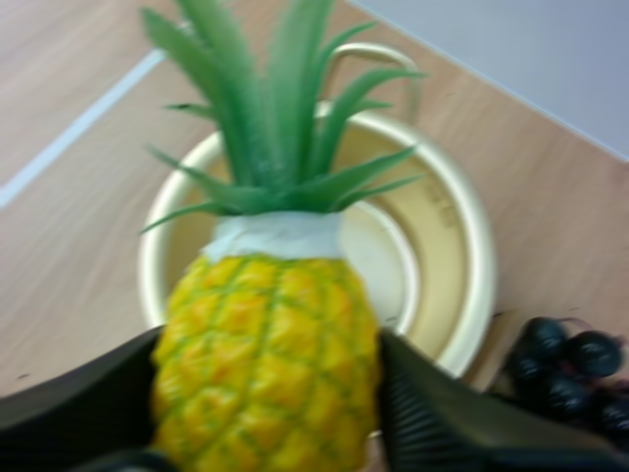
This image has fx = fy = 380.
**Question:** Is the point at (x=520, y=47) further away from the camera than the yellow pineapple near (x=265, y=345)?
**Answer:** yes

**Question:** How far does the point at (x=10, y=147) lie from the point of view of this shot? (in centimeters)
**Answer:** 27.9 cm

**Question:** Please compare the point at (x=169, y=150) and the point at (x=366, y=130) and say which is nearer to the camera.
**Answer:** the point at (x=366, y=130)

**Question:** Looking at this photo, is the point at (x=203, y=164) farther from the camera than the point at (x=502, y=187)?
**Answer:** no

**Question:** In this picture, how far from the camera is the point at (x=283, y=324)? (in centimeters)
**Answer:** 8.3 cm

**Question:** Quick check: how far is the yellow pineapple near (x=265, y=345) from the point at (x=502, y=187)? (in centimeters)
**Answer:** 23.7 cm

